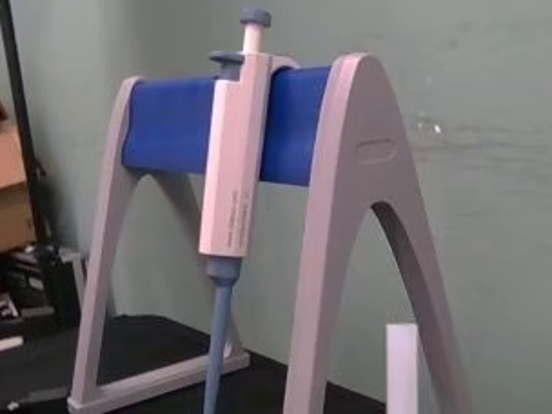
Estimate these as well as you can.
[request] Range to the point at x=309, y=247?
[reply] 38.3 cm.
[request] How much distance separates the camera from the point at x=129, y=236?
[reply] 160.8 cm.
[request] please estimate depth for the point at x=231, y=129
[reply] 41.8 cm.
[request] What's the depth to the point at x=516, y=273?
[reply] 76.1 cm.
